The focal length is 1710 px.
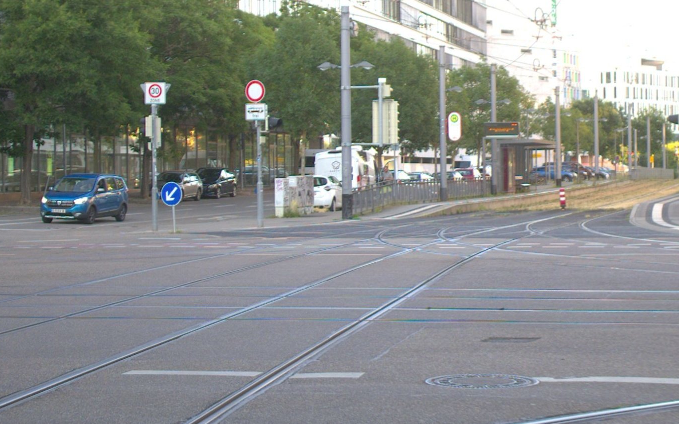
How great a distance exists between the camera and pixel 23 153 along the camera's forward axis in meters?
67.6

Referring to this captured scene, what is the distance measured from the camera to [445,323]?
17.7m

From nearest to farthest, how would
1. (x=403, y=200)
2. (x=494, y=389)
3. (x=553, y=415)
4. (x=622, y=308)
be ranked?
(x=553, y=415) < (x=494, y=389) < (x=622, y=308) < (x=403, y=200)

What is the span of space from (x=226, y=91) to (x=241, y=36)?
2701 mm

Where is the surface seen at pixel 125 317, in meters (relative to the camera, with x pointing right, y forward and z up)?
(-2.32, 18.56, -1.14)

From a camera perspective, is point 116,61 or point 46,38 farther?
point 116,61

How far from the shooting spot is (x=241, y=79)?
77373 millimetres

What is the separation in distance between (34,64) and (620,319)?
1819 inches

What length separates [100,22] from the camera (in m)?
62.4

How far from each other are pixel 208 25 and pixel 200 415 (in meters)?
64.9

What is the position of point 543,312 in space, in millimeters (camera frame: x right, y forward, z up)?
(2330, 19456, -1134)

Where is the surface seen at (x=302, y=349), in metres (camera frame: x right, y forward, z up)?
(-0.33, 15.22, -1.21)

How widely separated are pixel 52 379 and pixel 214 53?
65457 millimetres

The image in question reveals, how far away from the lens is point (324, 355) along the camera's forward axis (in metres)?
14.8

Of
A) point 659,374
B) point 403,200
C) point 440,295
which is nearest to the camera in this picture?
point 659,374

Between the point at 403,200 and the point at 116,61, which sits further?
the point at 116,61

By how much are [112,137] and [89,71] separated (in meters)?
8.80

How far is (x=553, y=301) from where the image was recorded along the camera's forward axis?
2096cm

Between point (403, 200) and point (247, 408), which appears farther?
point (403, 200)

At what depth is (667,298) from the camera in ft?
70.0

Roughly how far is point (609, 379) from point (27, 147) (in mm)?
56588

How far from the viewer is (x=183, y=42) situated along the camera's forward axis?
76389 mm

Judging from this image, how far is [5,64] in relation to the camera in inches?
2458
